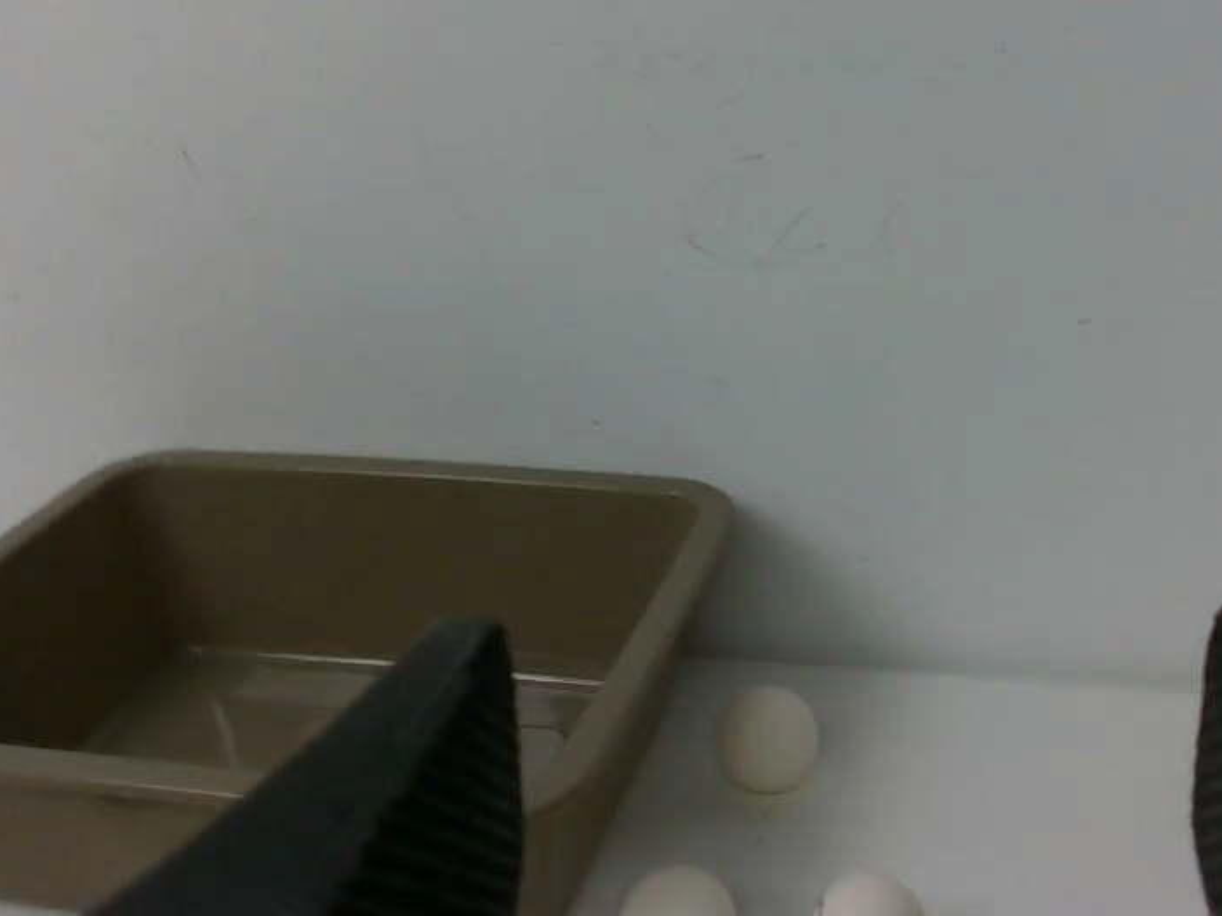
For my lab report, what is the width of the white table tennis ball seen at (767, 727), in m? Leave out the unit.
=> 0.039
How far from the camera would you say the white table tennis ball seen at (767, 727) is, in m? Leave out the unit.
=> 0.617
